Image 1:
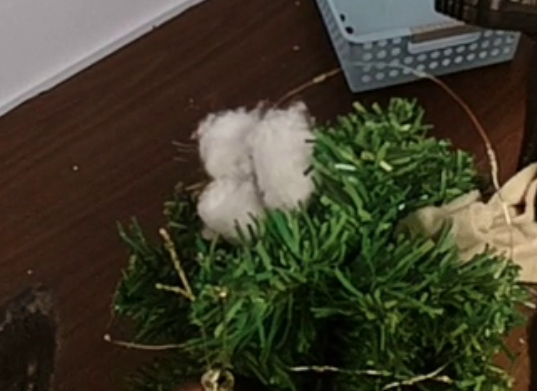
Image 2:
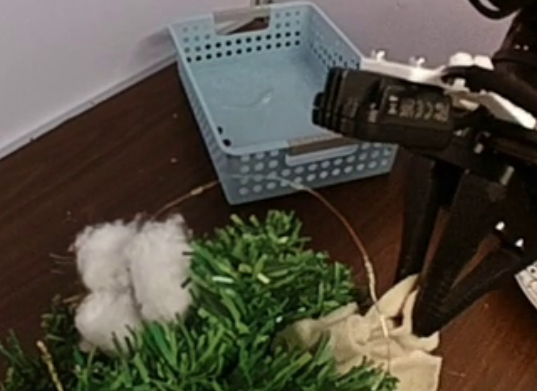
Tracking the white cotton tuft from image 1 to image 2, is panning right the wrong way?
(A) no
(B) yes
(B) yes

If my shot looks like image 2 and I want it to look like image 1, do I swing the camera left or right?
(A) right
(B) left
(B) left

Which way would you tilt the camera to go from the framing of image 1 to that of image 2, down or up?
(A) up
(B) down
(A) up

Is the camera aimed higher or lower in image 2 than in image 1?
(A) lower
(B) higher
(B) higher

